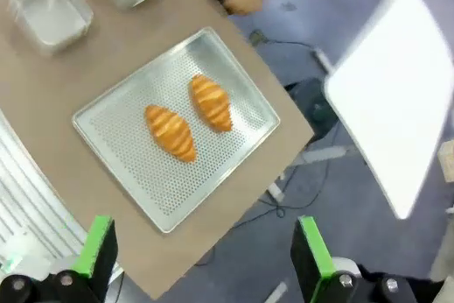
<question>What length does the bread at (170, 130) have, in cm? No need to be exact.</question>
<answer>I'd put the bread at (170, 130) at 13 cm.</answer>
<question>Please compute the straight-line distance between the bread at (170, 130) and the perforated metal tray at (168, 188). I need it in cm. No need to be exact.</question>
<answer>It comes to 12 cm.</answer>
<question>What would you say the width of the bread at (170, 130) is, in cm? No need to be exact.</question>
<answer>Close to 7 cm.</answer>
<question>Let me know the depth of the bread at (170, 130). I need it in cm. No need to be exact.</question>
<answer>About 64 cm from the camera.</answer>
